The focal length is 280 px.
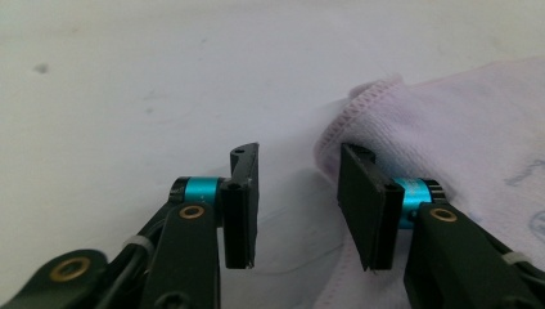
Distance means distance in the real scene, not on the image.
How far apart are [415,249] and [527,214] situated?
12.1 centimetres

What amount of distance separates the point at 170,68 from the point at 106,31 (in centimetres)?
4.8

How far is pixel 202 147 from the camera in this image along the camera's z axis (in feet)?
0.43

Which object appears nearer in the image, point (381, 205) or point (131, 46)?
point (381, 205)

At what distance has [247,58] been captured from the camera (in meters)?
0.17

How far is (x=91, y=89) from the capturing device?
0.14 metres

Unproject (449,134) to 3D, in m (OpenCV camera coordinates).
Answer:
(0.106, -0.012, 0.166)

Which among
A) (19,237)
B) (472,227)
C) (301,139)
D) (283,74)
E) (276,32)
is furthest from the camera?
(276,32)

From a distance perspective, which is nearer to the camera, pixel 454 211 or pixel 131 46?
pixel 454 211

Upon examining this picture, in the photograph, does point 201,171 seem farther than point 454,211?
Yes

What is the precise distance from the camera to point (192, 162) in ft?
0.41

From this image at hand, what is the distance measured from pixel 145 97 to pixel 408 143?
12.2cm

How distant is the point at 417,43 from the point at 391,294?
0.647 ft

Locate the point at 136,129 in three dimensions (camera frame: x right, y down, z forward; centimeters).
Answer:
(-6.3, -1.2, 12.9)

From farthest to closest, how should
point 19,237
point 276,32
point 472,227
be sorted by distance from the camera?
point 276,32 → point 19,237 → point 472,227

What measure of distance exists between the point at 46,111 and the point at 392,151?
0.489ft

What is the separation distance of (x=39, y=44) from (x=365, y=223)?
0.599 feet

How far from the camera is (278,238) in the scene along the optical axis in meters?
0.11

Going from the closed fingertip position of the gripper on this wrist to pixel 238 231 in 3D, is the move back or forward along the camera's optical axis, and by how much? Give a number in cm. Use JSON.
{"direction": "back", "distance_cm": 4.0}

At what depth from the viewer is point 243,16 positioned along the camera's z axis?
195mm

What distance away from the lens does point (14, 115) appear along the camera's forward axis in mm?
122

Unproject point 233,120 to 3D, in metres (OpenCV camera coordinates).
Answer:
(-0.020, -0.017, 0.143)

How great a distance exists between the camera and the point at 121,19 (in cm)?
17.0

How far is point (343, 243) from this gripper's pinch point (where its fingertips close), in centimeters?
3.7

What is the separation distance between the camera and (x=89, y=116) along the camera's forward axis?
0.13 meters

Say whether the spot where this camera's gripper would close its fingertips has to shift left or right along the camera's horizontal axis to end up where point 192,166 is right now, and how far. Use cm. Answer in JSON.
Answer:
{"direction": "left", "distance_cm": 4.5}

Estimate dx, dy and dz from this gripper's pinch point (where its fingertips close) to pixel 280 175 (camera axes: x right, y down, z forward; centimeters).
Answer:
(-0.6, 0.2, 1.7)
